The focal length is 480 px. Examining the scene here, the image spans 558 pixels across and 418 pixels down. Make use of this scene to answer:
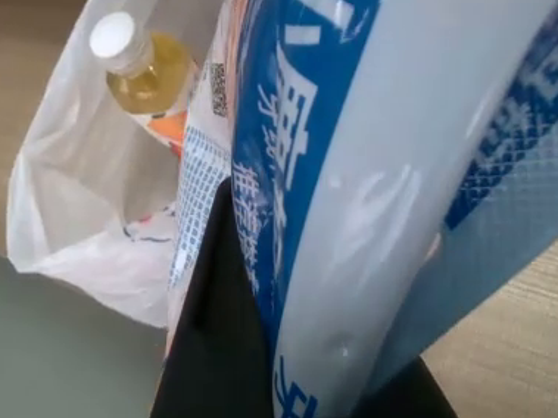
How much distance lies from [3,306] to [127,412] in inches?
21.28

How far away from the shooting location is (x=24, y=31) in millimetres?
641

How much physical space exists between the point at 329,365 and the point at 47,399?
139.6 centimetres

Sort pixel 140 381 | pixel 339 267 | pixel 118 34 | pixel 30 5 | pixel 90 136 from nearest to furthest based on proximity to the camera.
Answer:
1. pixel 339 267
2. pixel 118 34
3. pixel 90 136
4. pixel 30 5
5. pixel 140 381

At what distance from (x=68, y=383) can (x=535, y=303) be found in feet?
3.910

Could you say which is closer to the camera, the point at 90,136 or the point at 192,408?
the point at 192,408

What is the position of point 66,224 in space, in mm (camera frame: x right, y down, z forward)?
(-183, 13, 399)

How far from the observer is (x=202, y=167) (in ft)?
0.417

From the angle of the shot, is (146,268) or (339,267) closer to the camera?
(339,267)

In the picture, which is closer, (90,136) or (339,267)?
(339,267)

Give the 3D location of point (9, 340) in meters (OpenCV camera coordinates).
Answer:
(-0.779, 0.383, 1.305)

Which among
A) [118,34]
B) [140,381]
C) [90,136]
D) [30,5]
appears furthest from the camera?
[140,381]

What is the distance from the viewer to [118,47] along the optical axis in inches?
12.31

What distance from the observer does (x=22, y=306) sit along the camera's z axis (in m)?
1.334

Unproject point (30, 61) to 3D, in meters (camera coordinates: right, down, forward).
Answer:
(-0.334, -0.200, 0.616)

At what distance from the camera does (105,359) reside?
1.210 metres

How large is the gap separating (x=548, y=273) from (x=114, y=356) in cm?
109.7

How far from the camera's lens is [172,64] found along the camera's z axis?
0.336 m

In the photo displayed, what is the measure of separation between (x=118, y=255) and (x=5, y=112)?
14.69 inches

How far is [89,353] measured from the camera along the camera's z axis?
1.228 m

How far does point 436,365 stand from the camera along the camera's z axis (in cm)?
36.9

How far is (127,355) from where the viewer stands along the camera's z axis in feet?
3.932

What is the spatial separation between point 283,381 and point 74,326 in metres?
1.365
